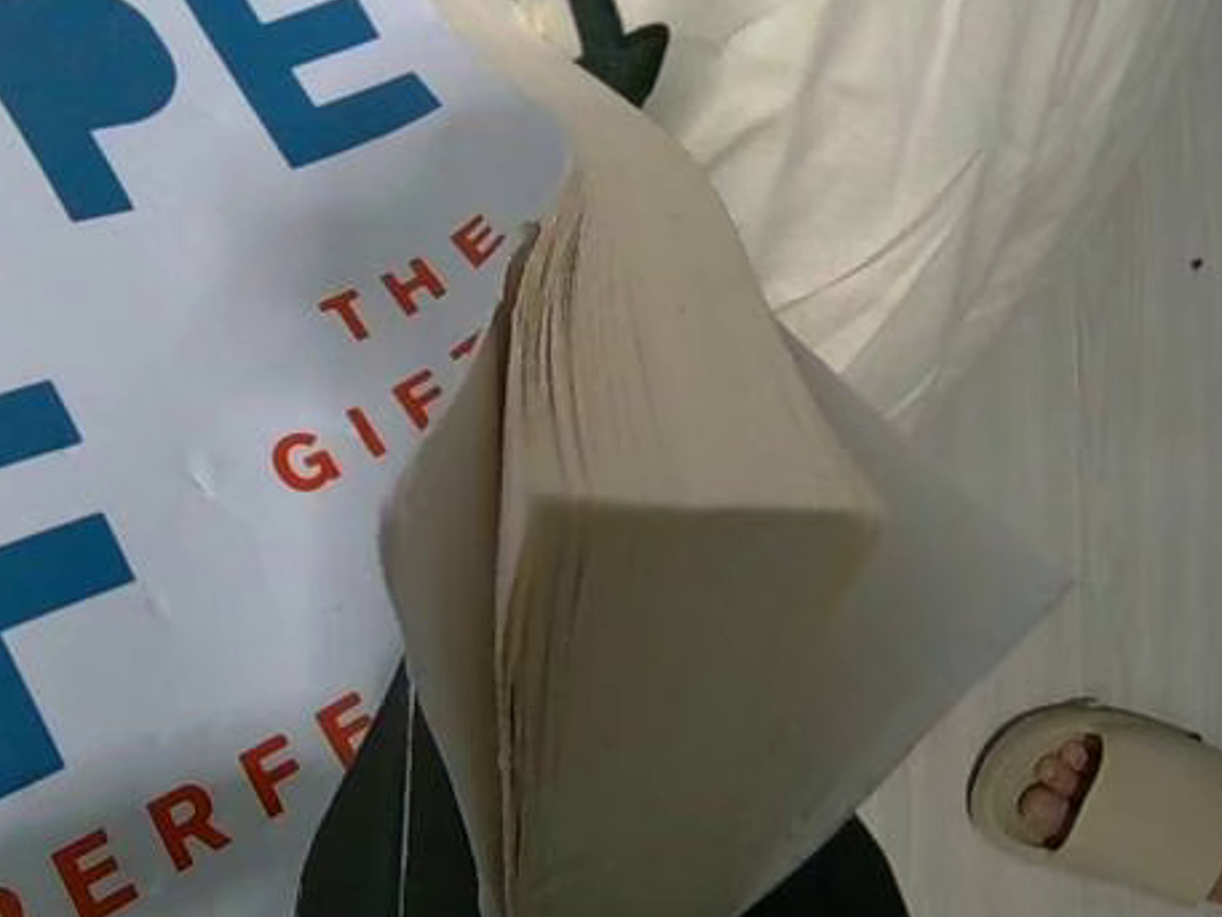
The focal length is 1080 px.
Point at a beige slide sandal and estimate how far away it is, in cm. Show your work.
Pixel: (1151, 827)
Opposite edges: (1083, 873), (1129, 711)
Size in the image = √((1129 - 1083)² + (873 - 711)²) = 168 px
Actual size ≈ 10.6 cm
Distance from the camera = focal length × actual size / size in the image = 1080 × 10.6 / 168 = 68.1 cm
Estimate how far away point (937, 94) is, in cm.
20.6
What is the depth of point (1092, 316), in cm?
76.4
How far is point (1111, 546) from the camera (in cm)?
75.2
